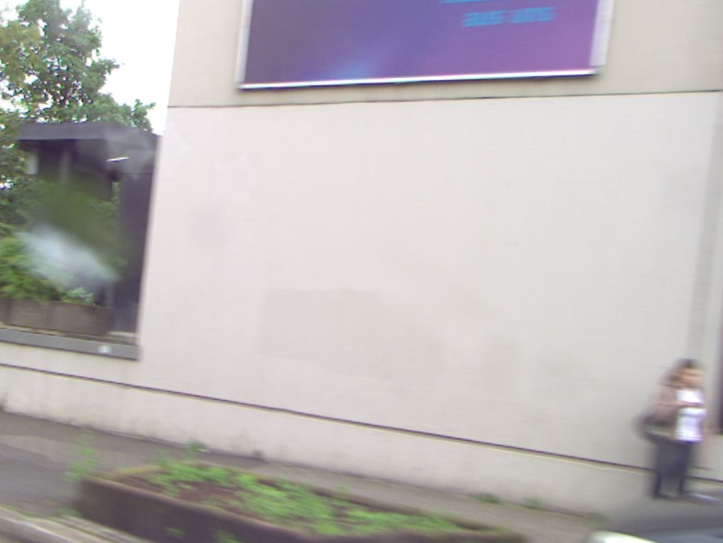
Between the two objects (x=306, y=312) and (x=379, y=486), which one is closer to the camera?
(x=379, y=486)

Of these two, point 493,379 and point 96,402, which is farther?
point 96,402

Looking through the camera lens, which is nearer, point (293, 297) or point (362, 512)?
point (362, 512)

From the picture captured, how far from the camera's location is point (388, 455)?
28.7 feet

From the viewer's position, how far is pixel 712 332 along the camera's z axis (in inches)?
314

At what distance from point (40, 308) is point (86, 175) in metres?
3.48

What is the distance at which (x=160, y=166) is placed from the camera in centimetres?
1020

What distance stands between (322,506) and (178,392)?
13.1 ft

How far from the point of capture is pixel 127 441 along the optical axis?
9701 millimetres

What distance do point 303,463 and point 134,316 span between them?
3.41 meters

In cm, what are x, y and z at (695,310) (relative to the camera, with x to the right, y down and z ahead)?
(309, 38, 802)

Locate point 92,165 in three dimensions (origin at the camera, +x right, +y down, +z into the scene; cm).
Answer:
(-462, -176, 1350)

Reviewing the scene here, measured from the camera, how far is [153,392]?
987 centimetres

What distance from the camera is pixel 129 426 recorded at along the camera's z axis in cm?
991

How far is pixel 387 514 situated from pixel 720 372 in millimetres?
3518

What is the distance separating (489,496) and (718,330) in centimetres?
262

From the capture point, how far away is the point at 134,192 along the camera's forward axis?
36.2ft

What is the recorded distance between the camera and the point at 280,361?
936 centimetres

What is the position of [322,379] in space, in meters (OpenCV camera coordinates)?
(-0.45, 1.19, 9.16)

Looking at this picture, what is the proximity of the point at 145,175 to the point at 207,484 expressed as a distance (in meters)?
5.54

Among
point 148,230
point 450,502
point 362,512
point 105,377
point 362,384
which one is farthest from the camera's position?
point 148,230

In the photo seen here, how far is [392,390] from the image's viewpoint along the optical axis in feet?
29.0

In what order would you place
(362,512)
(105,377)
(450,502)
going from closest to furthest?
(362,512)
(450,502)
(105,377)
